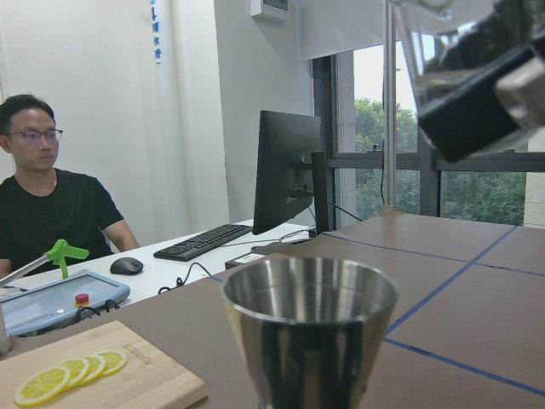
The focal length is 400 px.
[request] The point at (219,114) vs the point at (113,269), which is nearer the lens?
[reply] The point at (113,269) is closer to the camera.
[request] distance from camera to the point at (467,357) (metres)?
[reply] Its depth is about 0.51 meters.
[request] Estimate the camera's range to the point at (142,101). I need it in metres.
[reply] The depth is 2.78 meters.
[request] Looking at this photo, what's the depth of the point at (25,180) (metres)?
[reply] 1.43 meters from the camera.
